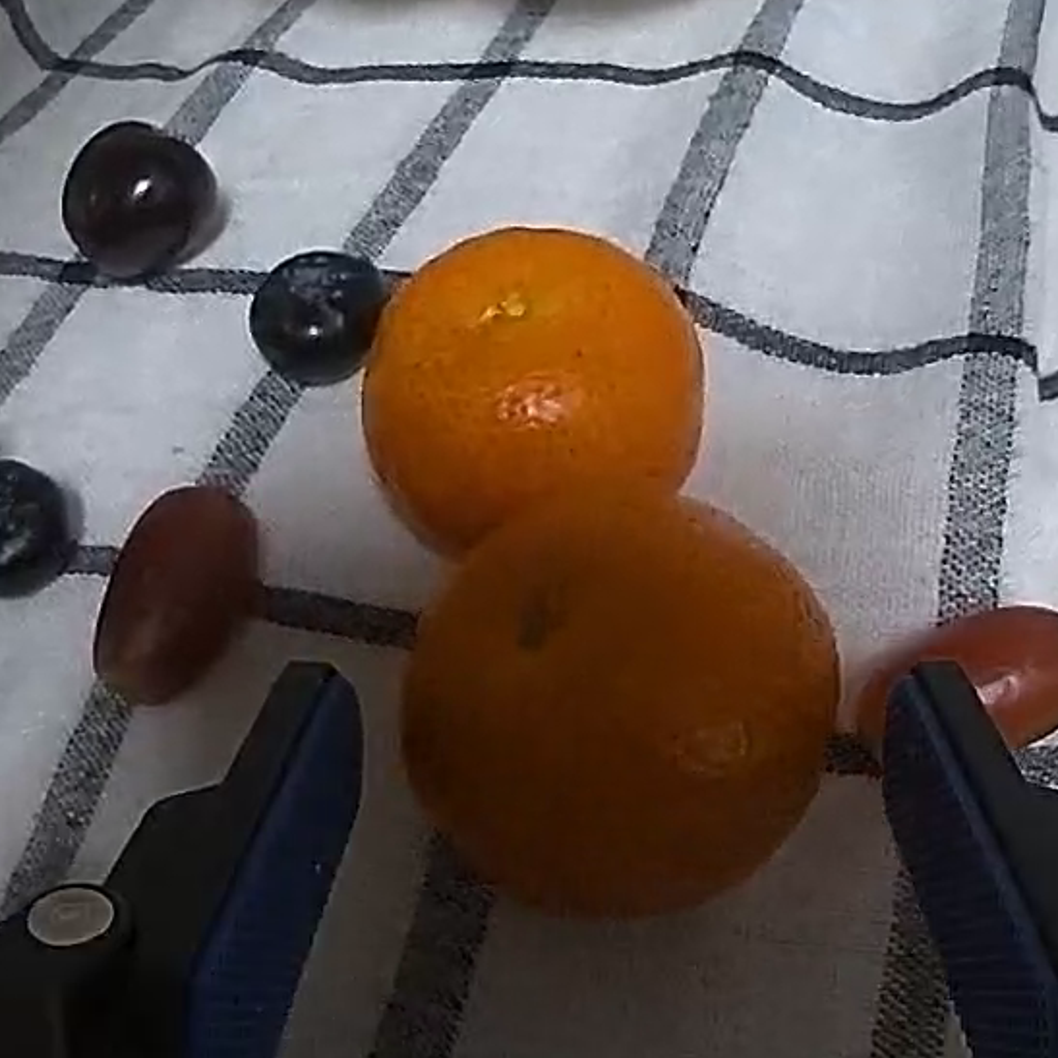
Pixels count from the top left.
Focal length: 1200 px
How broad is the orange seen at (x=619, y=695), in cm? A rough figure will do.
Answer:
4 centimeters.
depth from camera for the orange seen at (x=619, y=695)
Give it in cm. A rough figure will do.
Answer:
11 centimeters.
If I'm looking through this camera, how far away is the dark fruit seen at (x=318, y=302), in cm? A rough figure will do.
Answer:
18 centimeters.
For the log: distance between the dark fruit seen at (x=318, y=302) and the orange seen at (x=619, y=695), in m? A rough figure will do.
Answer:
0.09 meters.
